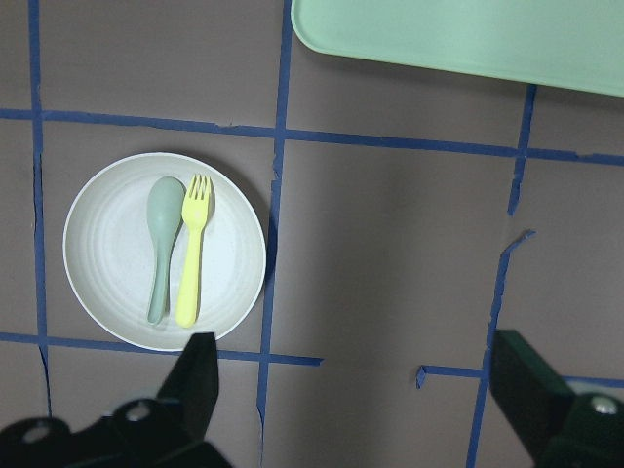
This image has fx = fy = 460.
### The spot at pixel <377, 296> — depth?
approximately 48.0cm

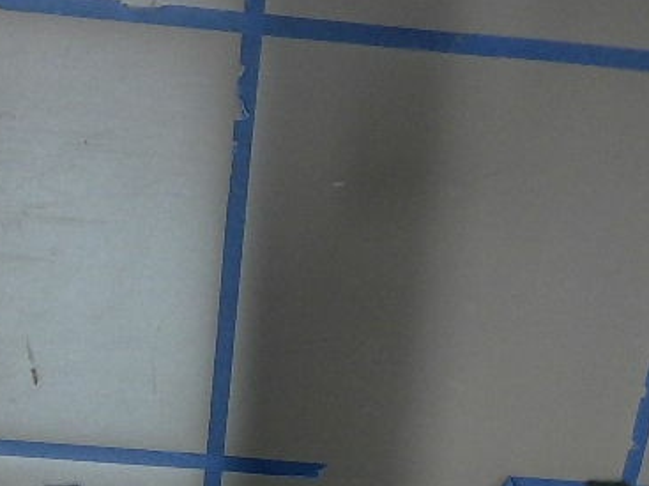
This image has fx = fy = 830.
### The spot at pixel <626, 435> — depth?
approximately 47.7cm

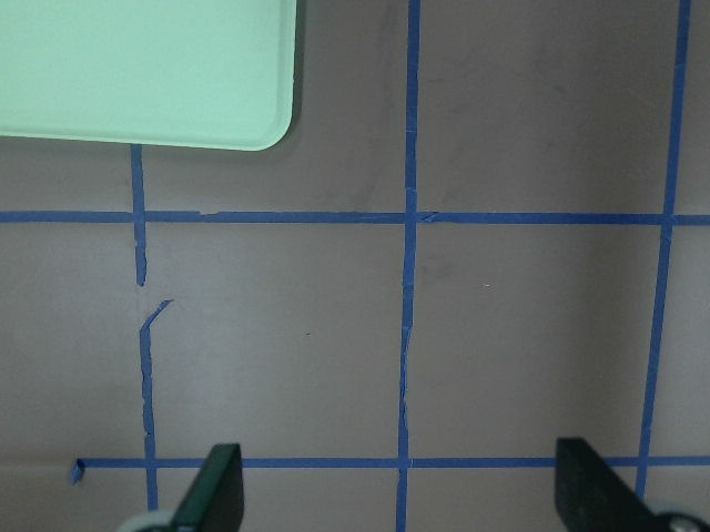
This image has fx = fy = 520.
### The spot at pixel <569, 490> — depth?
approximately 13.6cm

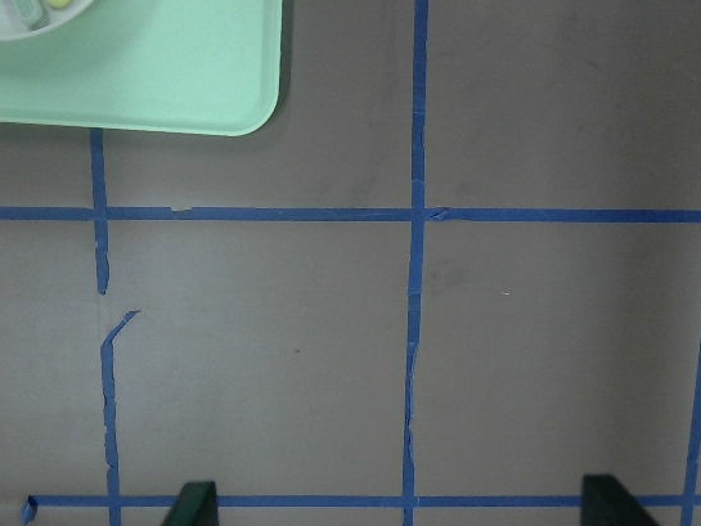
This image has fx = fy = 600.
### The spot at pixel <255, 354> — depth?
approximately 46.2cm

